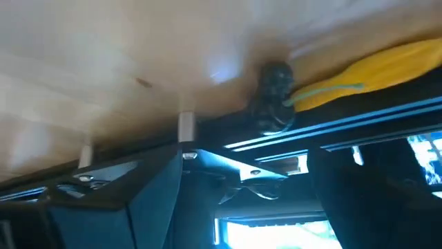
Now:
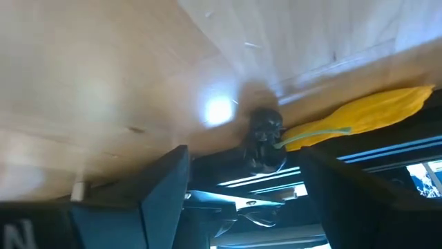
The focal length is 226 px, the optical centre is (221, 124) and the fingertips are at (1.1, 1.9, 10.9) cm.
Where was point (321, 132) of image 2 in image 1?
[333, 89]
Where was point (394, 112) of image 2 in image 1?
[413, 67]
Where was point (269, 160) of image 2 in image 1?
[278, 119]
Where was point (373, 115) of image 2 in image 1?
[390, 70]
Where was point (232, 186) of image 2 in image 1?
[238, 150]
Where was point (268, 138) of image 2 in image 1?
[278, 93]
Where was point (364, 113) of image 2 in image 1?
[382, 68]
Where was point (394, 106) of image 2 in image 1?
[413, 60]
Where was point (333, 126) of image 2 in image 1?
[346, 83]
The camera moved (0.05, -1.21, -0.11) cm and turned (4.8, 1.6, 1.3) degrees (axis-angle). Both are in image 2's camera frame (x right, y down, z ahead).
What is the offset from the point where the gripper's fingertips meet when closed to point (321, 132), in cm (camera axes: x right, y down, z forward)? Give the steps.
In image 1: (333, 89)
Lens distortion: small
Corrected for the turn = (333, 89) rotated by (-4.8, -1.6, -1.3) degrees = (324, 106)
Shift in y = 106 − 132 = -26 px
Pixels from centre = 106 − 124 = -18 px
Depth = (focal length × move down − pixels from centre × move ahead) / shift = (226 × (-1.21) − (-18) × (-0.11)) / (-26) = (-273.46 − 1.98) / (-26) = -275.44 / (-26) = 10.6 cm
Right of the camera = (x − centre x) × depth / focal length = (321 − 221) × 10.6 / 226 = 4.7 cm
Down from the camera = (y − centre y) × depth / focal length = (132 − 124) × 10.6 / 226 = 0.4 cm
Offset = (right, down, depth) − fingertips = (4.7, 0.4, 10.6) − (1.1, 1.9, 10.9) = (3.6, -1.5, -0.3) cm
Would closing now pinch that exact spot? maybe
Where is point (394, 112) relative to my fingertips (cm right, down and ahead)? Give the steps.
In image 1: (413, 67)
Lens distortion: small
Corrected for the turn = (413, 67) rotated by (-4.8, -1.6, -1.3) degrees = (398, 84)
Shift in y = 84 − 112 = -28 px
Pixels from centre = 84 − 124 = -40 px
Depth = (focal length × move down − pixels from centre × move ahead) / shift = (226 × (-1.21) − (-40) × (-0.11)) / (-28) = (-273.46 − 4.4) / (-28) = -277.86 / (-28) = 9.9 cm
Right of the camera = (x − centre x) × depth / focal length = (394 − 221) × 9.9 / 226 = 7.6 cm
Down from the camera = (y − centre y) × depth / focal length = (112 − 124) × 9.9 / 226 = -0.5 cm
Offset = (right, down, depth) − fingertips = (7.6, -0.5, 9.9) − (1.1, 1.9, 10.9) = (6.5, -2.4, -1.0) cm
Would closing now pinch that exact spot? no
